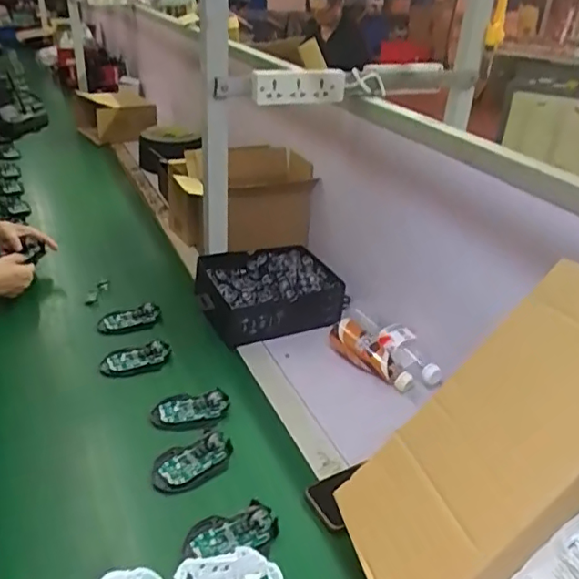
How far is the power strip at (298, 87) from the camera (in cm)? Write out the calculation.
Opposite edges: (251, 87), (345, 86)
Actual size ≈ 16.0 cm
Apparent size = √((345 − 251)² + (87 − 86)²) = 94 px
Focal length ≈ 570 px
Depth = focal length × actual size ÷ apparent size = 570 × 16.0 ÷ 94 = 97.0 cm
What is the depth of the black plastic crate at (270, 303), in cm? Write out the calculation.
Opposite edges: (200, 303), (344, 283)
Actual size ≈ 28.1 cm
Apparent size = √((344 − 200)² + (303 − 283)²) = 145 px
Depth = focal length × actual size ÷ apparent size = 570 × 28.1 ÷ 145 = 110.5 cm
